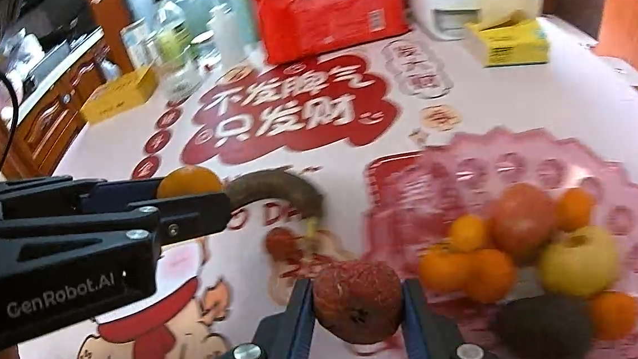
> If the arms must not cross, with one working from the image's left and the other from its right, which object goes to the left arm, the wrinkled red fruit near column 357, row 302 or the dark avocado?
the wrinkled red fruit
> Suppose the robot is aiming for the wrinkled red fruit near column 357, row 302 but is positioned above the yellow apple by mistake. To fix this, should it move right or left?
left
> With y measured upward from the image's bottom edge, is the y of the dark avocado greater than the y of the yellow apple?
no
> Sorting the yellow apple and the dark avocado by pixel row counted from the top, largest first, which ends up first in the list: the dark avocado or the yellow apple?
the dark avocado
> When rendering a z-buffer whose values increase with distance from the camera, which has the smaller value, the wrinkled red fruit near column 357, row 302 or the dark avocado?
the wrinkled red fruit
